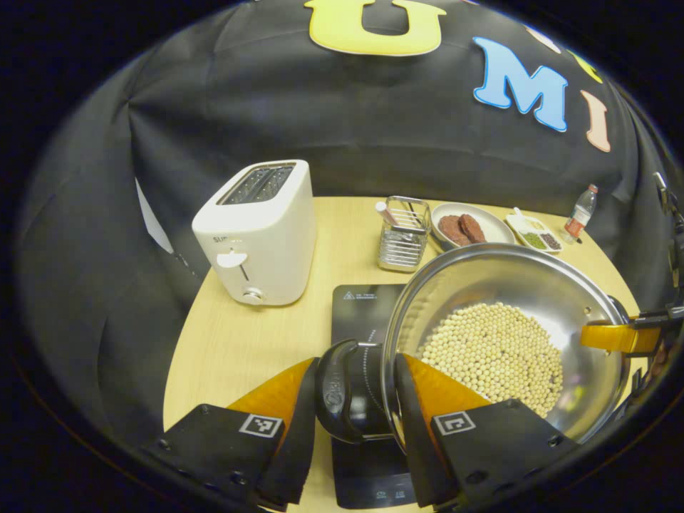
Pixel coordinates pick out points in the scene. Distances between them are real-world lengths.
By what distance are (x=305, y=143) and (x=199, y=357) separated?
1.806 ft

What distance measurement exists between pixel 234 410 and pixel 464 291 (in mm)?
244

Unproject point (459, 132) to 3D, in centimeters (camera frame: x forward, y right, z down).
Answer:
(44.4, 29.6, -36.5)

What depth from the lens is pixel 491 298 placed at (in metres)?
0.229

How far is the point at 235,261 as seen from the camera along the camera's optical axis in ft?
0.866

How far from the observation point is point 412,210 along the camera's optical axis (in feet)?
1.784

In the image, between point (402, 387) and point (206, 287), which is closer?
point (402, 387)

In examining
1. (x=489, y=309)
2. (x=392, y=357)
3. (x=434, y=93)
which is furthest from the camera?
(x=434, y=93)

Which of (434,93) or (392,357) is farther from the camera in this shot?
(434,93)

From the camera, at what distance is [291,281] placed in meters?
0.330

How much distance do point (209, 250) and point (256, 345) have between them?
175 mm

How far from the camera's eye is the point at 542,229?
493 millimetres

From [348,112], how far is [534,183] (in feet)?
2.057

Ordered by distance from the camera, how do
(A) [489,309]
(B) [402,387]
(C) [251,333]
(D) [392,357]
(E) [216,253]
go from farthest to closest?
(C) [251,333] → (E) [216,253] → (A) [489,309] → (D) [392,357] → (B) [402,387]

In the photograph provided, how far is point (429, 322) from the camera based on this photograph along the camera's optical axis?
8.20 inches

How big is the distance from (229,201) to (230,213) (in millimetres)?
56

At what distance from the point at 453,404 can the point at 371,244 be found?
0.411 m

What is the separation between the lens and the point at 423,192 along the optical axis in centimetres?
59.5

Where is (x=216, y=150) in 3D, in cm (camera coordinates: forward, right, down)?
(46.5, -32.7, -30.9)

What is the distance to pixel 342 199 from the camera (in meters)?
0.607

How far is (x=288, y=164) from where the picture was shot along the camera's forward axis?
39.1cm

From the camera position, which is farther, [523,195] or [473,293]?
[523,195]

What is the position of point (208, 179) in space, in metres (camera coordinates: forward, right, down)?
(0.526, -0.377, -0.245)
